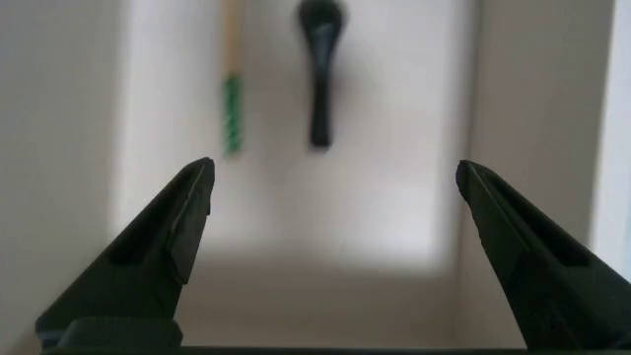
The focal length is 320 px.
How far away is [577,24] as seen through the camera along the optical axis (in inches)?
7.30

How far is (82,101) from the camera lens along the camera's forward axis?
0.793ft

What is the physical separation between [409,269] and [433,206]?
6.5 centimetres

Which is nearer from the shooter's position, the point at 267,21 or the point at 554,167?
the point at 554,167

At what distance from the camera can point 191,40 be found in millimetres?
294

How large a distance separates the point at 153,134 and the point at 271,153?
11.0cm

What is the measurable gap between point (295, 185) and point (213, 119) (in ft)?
0.326

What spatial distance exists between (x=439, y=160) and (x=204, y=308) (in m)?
0.272

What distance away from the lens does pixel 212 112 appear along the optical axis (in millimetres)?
302

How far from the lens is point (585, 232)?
0.171 m

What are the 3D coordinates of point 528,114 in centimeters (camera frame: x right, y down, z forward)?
(14.7, -4.4, 22.1)

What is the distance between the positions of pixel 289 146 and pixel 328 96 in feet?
0.197

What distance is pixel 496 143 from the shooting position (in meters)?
0.258

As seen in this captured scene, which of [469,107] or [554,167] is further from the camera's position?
[469,107]

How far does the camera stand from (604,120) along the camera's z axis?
167 millimetres

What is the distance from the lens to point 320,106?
0.300 m

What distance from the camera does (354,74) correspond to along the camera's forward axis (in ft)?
0.997

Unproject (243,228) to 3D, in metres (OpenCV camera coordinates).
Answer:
(-0.069, 0.048, 0.307)

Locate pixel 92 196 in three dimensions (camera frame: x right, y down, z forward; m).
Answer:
(-0.184, 0.015, 0.262)

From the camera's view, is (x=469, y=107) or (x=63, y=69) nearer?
(x=63, y=69)

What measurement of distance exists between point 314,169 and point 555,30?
0.675 ft
